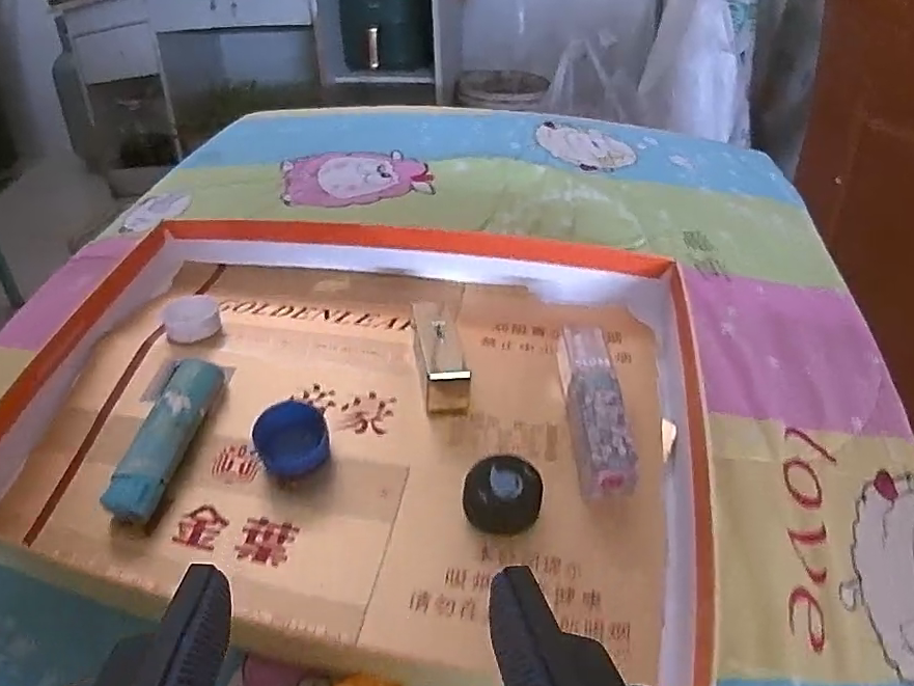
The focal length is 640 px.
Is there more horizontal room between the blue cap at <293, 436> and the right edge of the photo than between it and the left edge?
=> yes
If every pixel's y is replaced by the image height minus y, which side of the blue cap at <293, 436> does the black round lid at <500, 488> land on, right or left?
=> right
